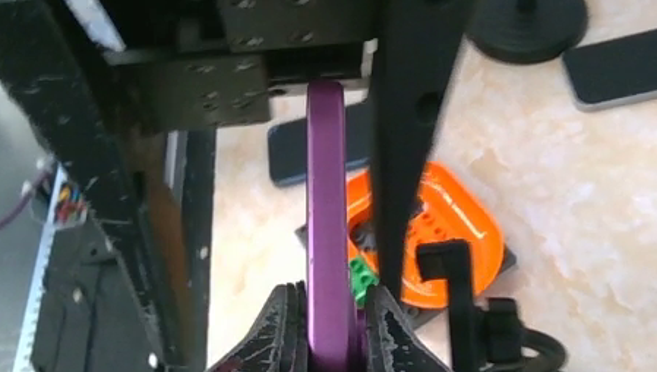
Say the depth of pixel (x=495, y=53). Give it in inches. 22.9
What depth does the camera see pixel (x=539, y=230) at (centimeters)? 47.9
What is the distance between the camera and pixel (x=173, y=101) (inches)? 7.8
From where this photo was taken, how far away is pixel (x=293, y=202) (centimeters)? 55.5
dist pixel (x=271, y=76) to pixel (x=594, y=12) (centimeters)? 49.5
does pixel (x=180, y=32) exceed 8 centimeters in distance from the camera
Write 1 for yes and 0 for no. 1
